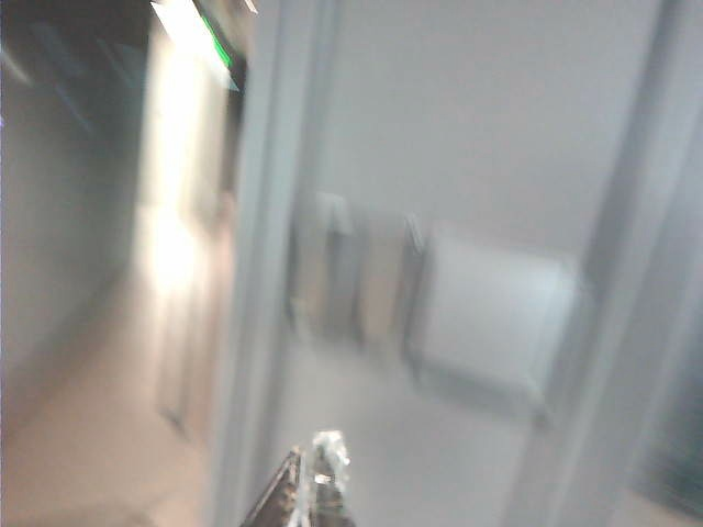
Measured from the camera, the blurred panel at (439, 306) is 309 mm away.
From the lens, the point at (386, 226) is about 326 mm away.
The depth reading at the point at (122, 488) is 1797 mm.
